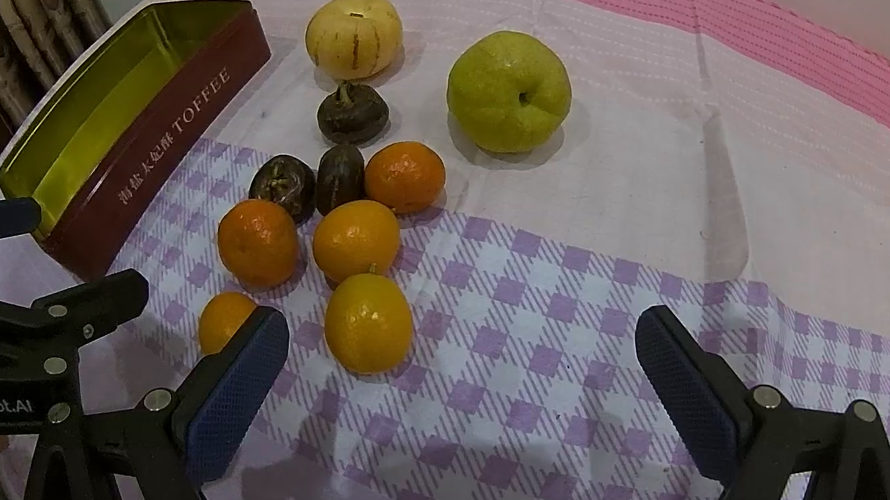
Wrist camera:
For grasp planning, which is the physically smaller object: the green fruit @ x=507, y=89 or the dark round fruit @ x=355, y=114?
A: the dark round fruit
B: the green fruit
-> A
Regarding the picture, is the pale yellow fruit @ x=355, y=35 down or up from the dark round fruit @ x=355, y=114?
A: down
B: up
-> B
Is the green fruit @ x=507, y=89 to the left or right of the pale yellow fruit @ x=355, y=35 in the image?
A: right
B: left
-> A
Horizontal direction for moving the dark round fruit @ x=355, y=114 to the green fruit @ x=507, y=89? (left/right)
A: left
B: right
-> B
